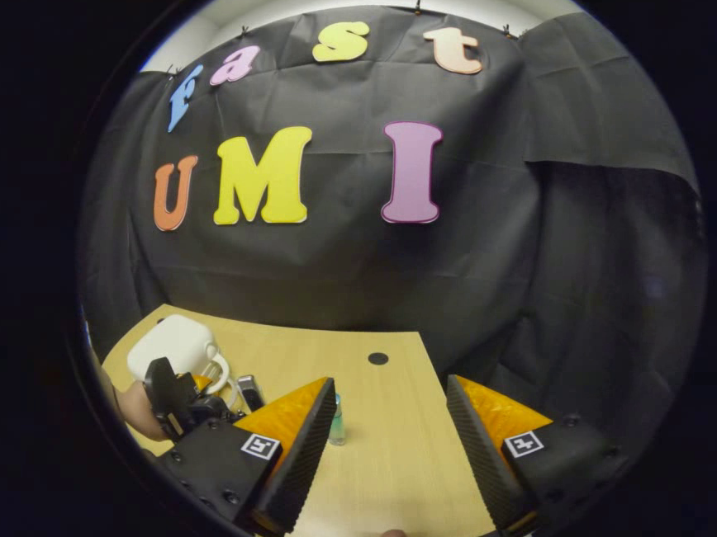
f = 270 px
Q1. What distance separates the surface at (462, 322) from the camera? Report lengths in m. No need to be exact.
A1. Close to 0.81 meters.

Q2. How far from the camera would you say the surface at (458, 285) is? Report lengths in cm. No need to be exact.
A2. That's 78 centimeters.

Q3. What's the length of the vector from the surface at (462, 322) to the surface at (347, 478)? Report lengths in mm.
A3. ~646 millimeters

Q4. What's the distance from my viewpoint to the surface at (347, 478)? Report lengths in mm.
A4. That's 313 millimeters.

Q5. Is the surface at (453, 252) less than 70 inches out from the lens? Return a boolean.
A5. True

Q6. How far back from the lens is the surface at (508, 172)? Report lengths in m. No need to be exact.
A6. Roughly 0.70 meters from the viewpoint.

